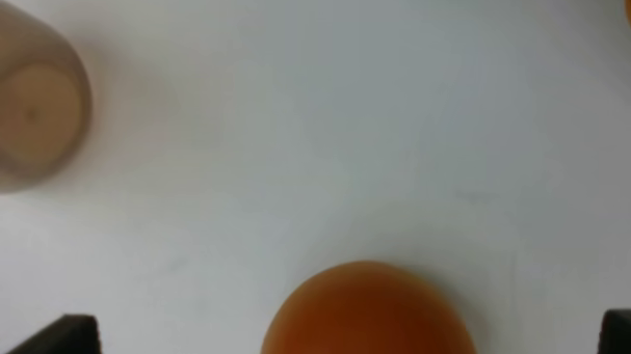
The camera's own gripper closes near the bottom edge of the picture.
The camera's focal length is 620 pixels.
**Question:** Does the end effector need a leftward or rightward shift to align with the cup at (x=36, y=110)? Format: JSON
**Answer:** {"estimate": "left"}

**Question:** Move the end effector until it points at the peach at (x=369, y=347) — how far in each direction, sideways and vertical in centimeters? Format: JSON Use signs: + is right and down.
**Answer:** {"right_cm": 0.6, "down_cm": 3.3}

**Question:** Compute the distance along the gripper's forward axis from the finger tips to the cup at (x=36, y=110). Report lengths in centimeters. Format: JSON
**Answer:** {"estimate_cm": 9.0}

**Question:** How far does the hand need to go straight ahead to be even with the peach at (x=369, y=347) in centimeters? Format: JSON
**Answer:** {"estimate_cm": 4.3}

